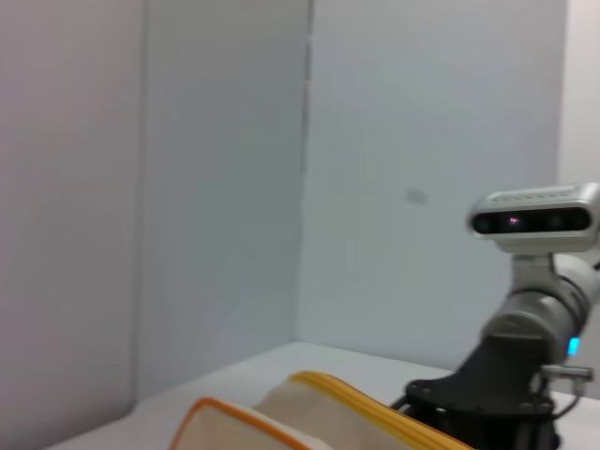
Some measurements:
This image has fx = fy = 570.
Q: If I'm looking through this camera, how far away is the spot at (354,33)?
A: 1.008 m.
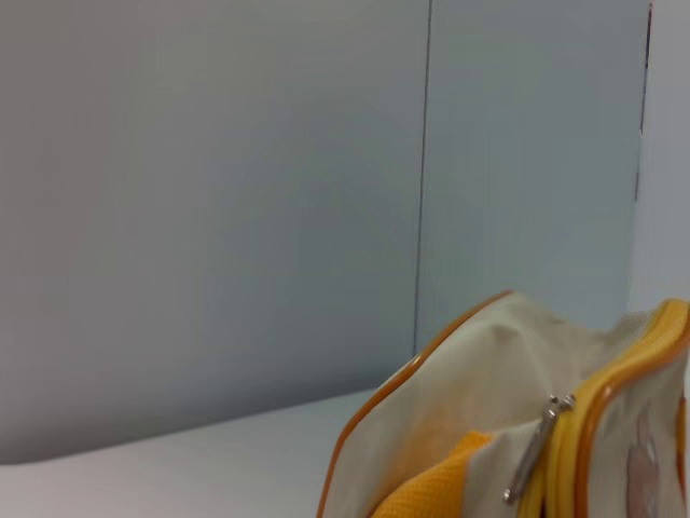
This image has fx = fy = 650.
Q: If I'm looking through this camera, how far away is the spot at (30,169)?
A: 0.425 m.
